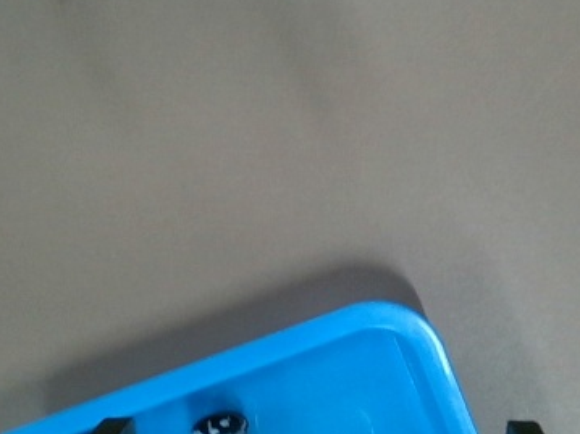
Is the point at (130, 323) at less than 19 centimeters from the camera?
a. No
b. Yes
a
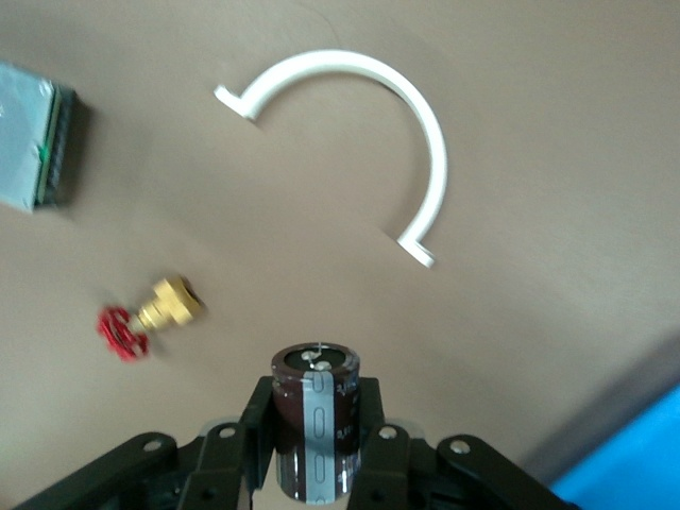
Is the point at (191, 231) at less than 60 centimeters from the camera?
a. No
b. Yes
b
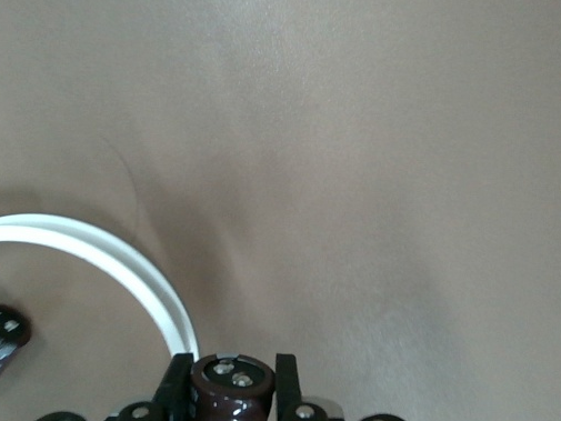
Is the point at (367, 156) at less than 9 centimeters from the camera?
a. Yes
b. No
b
